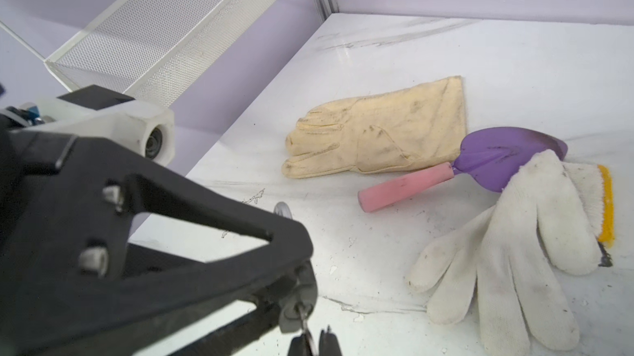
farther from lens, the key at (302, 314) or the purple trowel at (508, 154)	purple trowel
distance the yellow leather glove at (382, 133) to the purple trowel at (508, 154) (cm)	14.4
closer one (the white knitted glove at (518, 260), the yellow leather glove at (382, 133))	white knitted glove
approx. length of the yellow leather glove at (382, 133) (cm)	24.2
